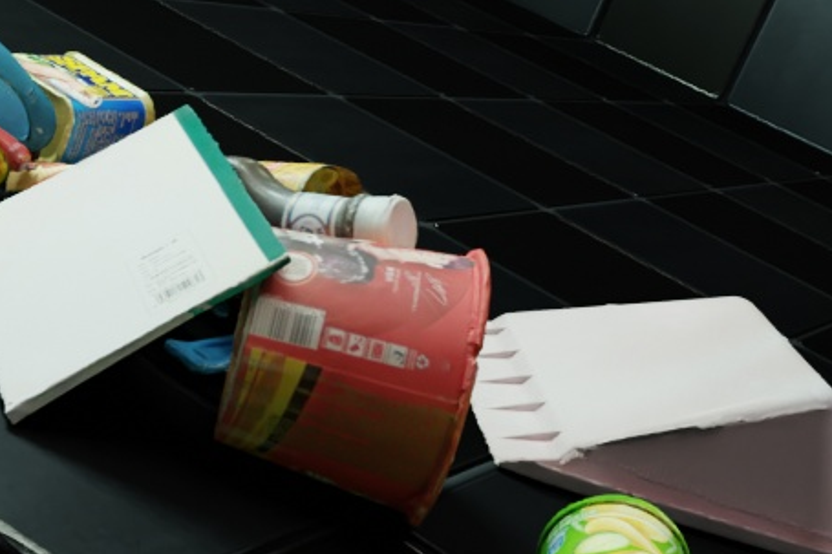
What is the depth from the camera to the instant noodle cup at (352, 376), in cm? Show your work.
Edges: (473, 250), (417, 524)
Actual size parallel to the image plane ≈ 13.7 cm
Size in pixels = √((473 - 417)² + (524 - 250)²) = 280 px
Focal length ≈ 1680 px
Distance = focal length · actual size / size in pixels = 1680 · 13.7 / 280 = 82.2 cm
